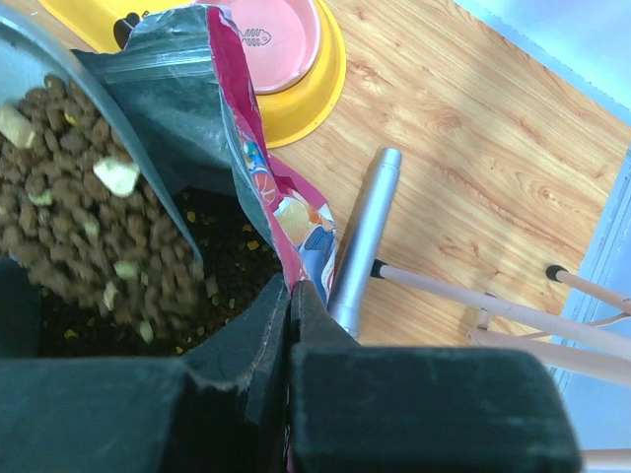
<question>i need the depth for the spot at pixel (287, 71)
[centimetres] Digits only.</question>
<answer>44.1</answer>
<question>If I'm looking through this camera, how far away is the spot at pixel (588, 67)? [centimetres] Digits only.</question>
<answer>56.3</answer>
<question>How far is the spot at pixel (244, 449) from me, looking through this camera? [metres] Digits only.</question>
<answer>0.058</answer>
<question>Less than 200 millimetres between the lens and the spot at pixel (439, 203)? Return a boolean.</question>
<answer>false</answer>
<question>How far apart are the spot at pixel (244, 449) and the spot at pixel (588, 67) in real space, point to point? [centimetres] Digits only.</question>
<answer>67.9</answer>
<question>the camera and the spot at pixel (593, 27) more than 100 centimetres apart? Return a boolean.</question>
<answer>false</answer>
